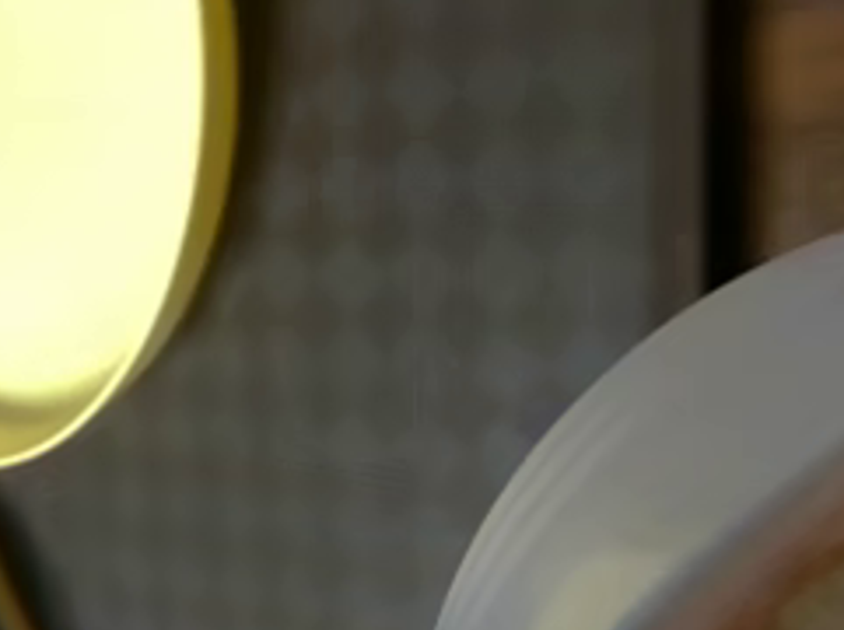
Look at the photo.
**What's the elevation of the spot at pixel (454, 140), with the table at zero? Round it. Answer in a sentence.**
Measured up from the table, the spot at pixel (454, 140) is at 0 inches.

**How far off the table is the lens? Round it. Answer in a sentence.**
The lens's height over the table is 7 inches.

